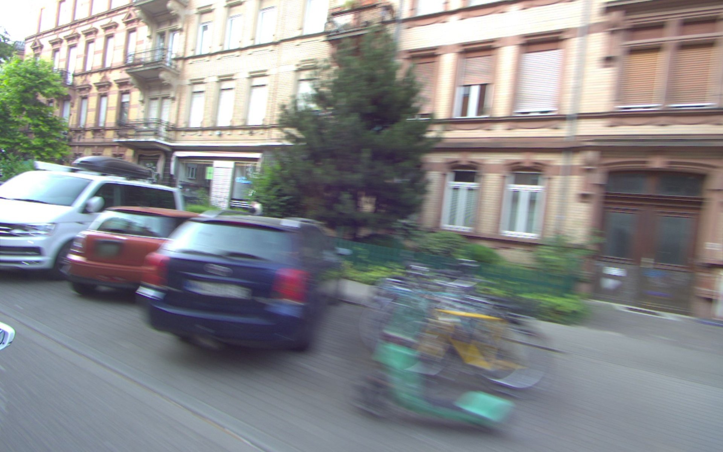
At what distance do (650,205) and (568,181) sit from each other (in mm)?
2087

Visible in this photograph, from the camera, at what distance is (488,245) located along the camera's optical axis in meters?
11.8

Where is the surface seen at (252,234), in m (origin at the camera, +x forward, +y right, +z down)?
(3.82, -1.14, -0.02)

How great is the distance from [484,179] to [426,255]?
3.63m

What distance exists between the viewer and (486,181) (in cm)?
1190

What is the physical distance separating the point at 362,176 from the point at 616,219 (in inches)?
287

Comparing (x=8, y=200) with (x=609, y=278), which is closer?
(x=8, y=200)

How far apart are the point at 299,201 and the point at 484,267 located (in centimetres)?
564

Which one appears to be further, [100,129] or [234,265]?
[100,129]

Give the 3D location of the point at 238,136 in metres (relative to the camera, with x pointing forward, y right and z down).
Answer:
(17.41, -5.83, -4.51)

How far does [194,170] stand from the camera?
1996 cm

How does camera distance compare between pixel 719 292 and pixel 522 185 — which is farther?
pixel 522 185

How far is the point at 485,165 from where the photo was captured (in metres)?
11.9

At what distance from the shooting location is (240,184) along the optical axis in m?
17.8

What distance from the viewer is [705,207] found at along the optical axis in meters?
9.46

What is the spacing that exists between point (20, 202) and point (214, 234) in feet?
15.1

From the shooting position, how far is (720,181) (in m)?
9.12

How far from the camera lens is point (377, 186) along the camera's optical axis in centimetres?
1018

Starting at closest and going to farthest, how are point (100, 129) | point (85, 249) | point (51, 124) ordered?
point (85, 249) < point (51, 124) < point (100, 129)

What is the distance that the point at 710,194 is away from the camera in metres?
9.36

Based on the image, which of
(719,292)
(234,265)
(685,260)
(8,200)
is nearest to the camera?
(234,265)

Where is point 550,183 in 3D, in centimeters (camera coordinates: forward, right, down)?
(1101, 555, -151)

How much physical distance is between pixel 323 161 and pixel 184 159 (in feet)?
38.6
